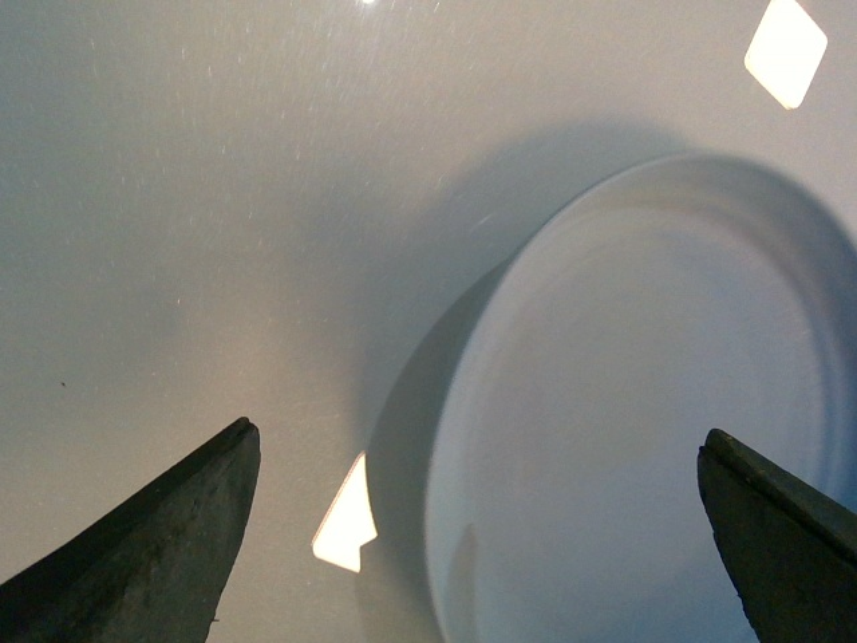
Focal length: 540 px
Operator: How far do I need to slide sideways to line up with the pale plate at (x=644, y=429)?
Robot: Right: 0.067 m
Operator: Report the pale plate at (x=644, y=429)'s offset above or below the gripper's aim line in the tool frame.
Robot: Down: 0.054 m
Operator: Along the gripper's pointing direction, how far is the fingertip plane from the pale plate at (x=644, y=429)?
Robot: 0.066 m
